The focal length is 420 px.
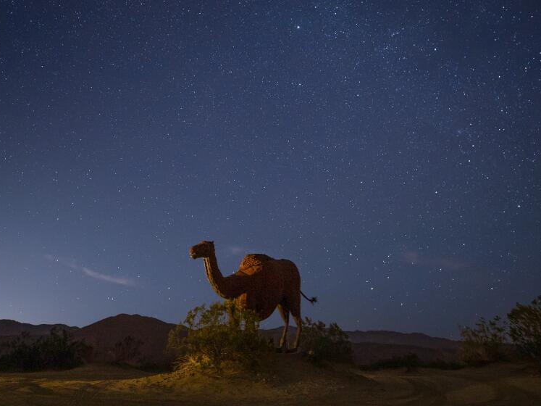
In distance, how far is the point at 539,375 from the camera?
12.4 meters

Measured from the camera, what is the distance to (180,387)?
9.67 meters

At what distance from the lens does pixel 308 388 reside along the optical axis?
9.95 m

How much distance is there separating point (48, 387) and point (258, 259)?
254 inches

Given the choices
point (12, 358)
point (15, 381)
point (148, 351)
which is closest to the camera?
point (15, 381)

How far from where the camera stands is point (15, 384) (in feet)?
30.8

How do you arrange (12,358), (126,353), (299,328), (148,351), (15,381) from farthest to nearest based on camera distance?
(148,351) > (126,353) > (12,358) > (299,328) > (15,381)

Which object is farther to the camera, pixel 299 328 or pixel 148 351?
pixel 148 351

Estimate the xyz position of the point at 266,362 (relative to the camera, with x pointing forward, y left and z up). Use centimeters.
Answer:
(1074, 12, -409)

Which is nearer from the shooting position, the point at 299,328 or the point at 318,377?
the point at 318,377

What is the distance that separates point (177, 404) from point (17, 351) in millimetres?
13431

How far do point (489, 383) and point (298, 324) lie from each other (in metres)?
5.55

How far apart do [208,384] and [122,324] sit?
35.9m

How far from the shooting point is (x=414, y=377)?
1515 cm

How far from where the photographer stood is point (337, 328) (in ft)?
47.0

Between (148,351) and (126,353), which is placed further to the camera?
(148,351)

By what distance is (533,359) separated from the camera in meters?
13.9

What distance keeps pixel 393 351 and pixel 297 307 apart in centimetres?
3328

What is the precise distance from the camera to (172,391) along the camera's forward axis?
9.44 meters

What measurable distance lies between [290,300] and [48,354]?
12.1m

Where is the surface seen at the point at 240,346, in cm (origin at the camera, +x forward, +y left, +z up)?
(1059, 75, -364)

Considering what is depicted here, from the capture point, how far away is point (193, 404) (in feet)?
27.2

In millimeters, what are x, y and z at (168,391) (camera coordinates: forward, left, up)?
(9357, 2291, -4251)
